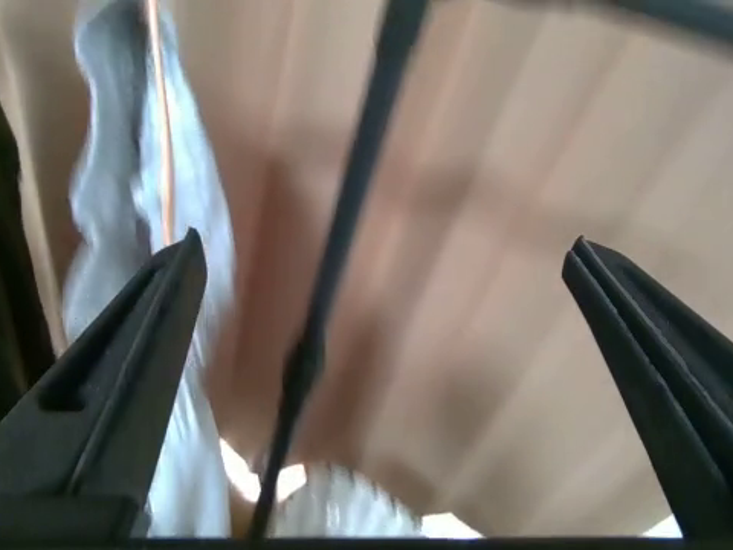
[request] Nearer to camera: point 597,28, or point 591,190?
[reply] Point 597,28
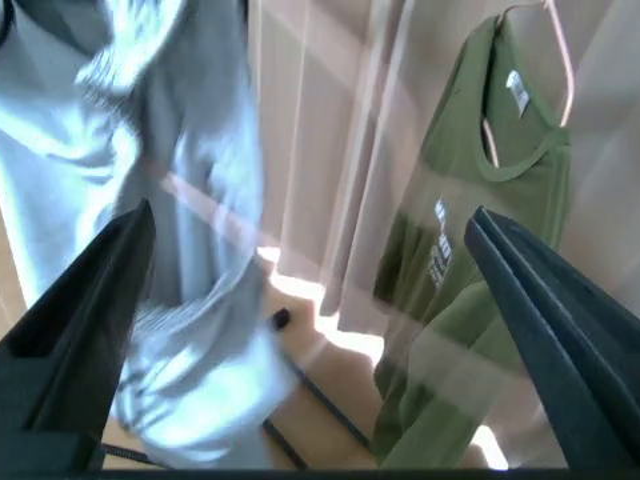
[request] Nearer to camera: point 291,312, or point 295,435?
[reply] Point 295,435
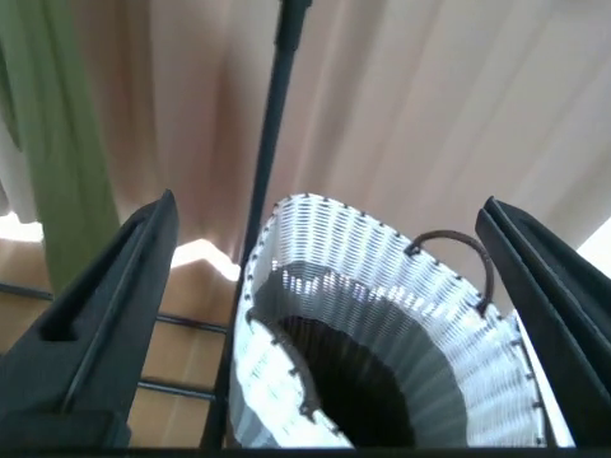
[request] Nearer to camera: point 507,143, or point 527,46?
[reply] Point 527,46
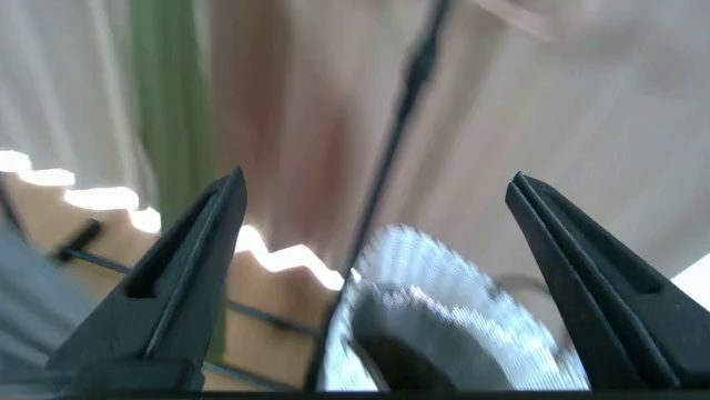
[request] Nearer to camera: point 84,180, or point 490,341?
[reply] Point 490,341
